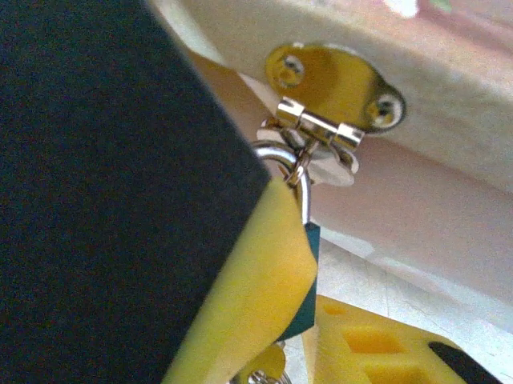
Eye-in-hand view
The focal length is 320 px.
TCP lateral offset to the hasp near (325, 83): right by 0.4 inches
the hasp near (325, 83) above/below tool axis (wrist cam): up by 2.6 inches
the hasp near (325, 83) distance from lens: 2.1 inches
